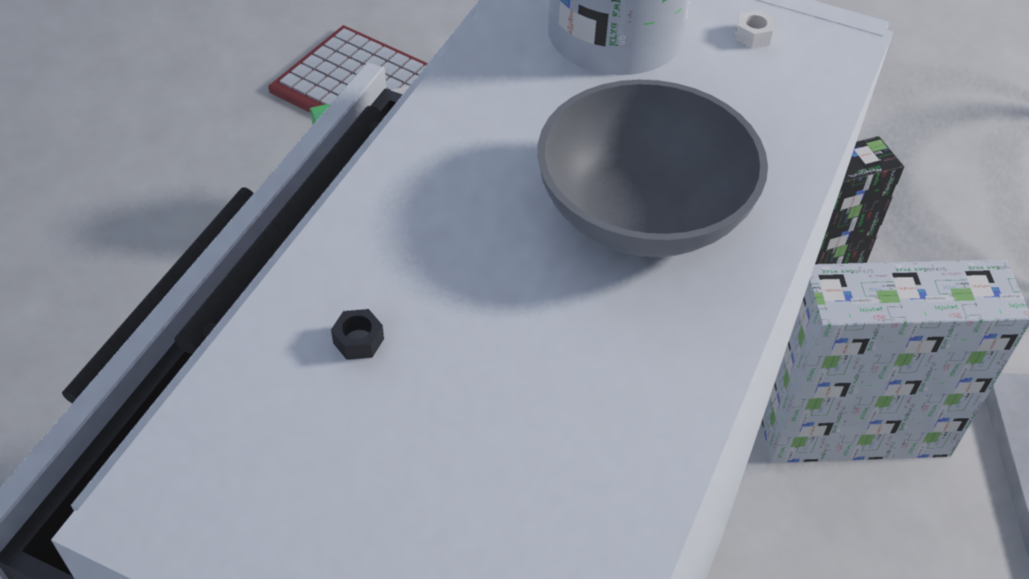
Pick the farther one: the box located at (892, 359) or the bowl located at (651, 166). the box
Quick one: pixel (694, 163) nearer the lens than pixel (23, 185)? yep
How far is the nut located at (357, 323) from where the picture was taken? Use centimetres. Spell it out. forty-two centimetres
